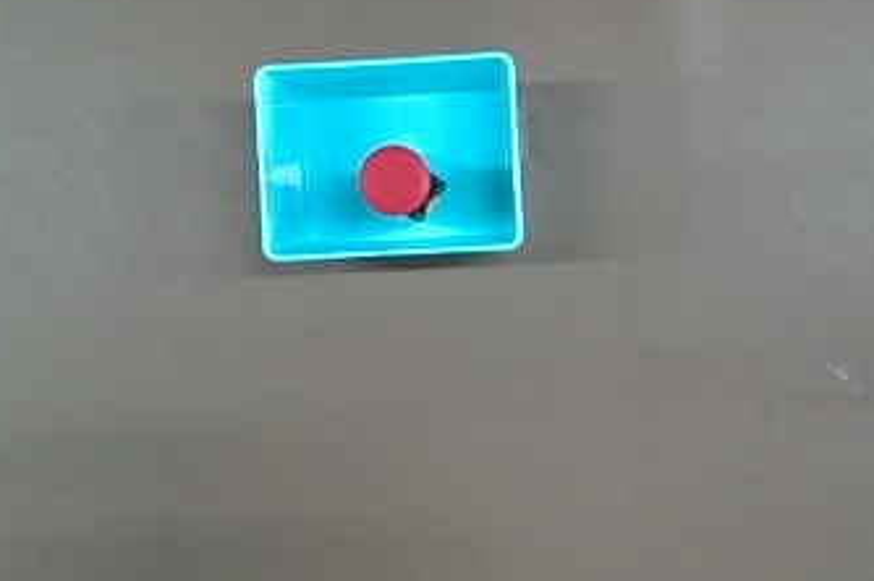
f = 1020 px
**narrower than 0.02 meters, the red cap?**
Nope

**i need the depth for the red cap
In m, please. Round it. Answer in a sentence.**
From where the picture was taken, the red cap is about 0.54 meters away.

